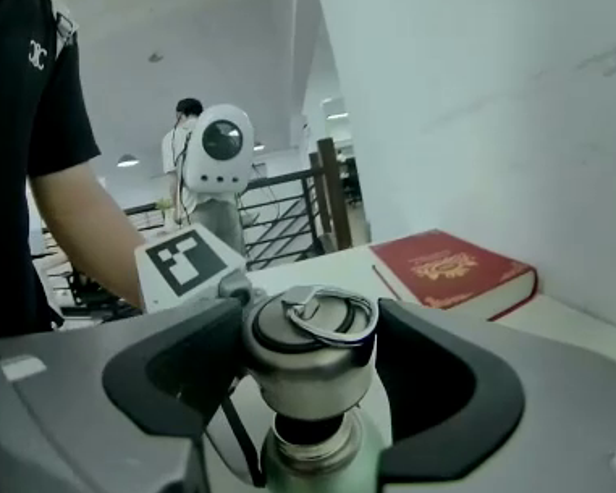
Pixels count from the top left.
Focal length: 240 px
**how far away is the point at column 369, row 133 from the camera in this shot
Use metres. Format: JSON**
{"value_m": 0.79}

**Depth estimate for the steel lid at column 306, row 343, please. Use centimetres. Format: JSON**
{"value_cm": 10}

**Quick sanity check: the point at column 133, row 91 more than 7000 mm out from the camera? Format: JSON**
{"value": false}

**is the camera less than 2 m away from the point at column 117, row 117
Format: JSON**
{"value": false}

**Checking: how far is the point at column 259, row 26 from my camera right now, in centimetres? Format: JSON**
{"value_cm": 273}

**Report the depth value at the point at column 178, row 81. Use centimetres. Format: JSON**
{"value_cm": 344}

